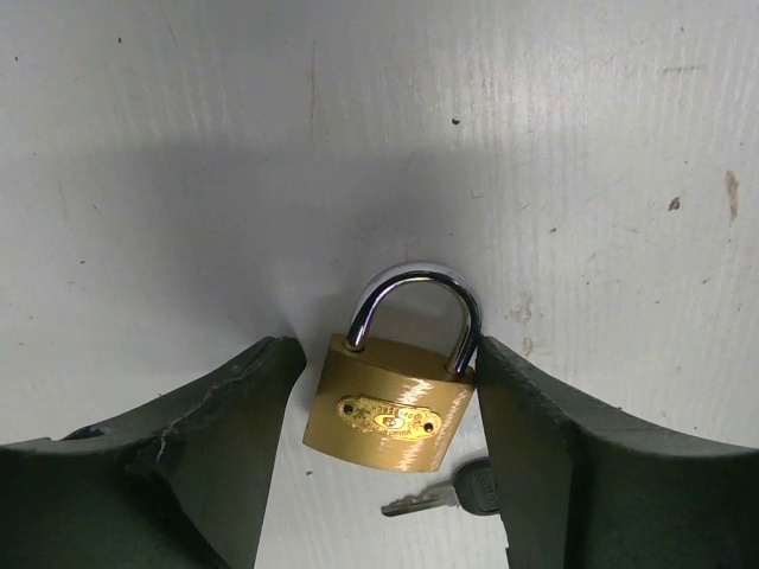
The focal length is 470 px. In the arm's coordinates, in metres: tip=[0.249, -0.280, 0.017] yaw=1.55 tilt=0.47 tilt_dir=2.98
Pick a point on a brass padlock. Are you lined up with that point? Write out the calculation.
Brass padlock: at (391, 402)
Spot straight below the gripper: (380, 345)
Offset right in the picture ≈ 0.002 m
Offset up in the picture ≈ -0.010 m
Picture right, in the arm's axes = (cos(yaw), sin(yaw)) = (cos(1.55), sin(1.55)) = (0.021, 1.000)
Picture up, in the arm's axes = (-sin(yaw), cos(yaw)) = (-1.000, 0.021)
Move = offset right * picture right + offset up * picture up = 0.002 * (0.021, 1.000) + (-0.010) * (-1.000, 0.021) = (0.010, 0.002) m
Target = tip + move = (0.249, -0.280) + (0.010, 0.002) = (0.259, -0.278) m
Length of the move = sqrt(0.010^2 + 0.002^2) = 0.010 m
Lined up (within 0.02 m)? 0.010 < 0.02, so yes
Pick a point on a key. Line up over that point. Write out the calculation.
Key: at (470, 491)
Spot straight below the gripper: (380, 345)
Offset right in the picture ≈ 0.033 m
Offset up in the picture ≈ -0.063 m
Picture right, in the arm's axes = (cos(yaw), sin(yaw)) = (cos(1.55), sin(1.55)) = (0.021, 1.000)
Picture up, in the arm's axes = (-sin(yaw), cos(yaw)) = (-1.000, 0.021)
Move = offset right * picture right + offset up * picture up = 0.033 * (0.021, 1.000) + (-0.063) * (-1.000, 0.021) = (0.064, 0.032) m
Target = tip + move = (0.249, -0.280) + (0.064, 0.032) = (0.313, -0.248) m
Length of the move = sqrt(0.064^2 + 0.032^2) = 0.072 m
Already lined up (within 0.02 m)? 0.072 >= 0.02, so no
